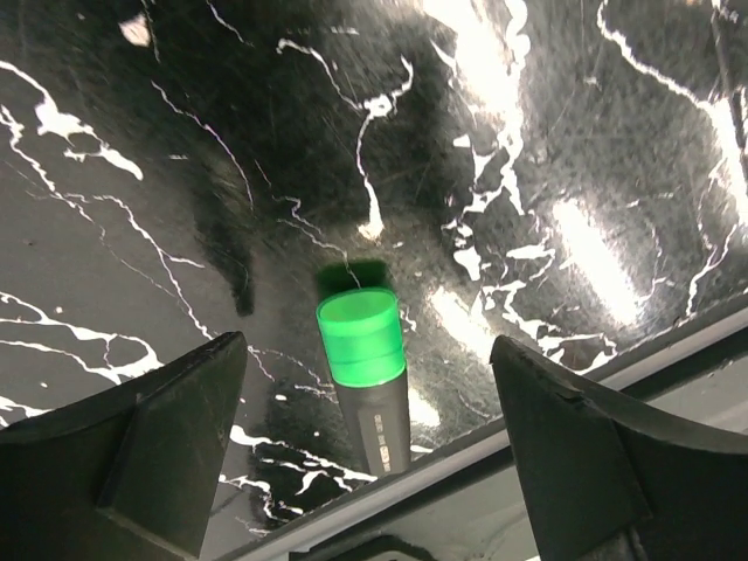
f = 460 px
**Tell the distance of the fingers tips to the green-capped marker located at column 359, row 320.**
1.2 cm

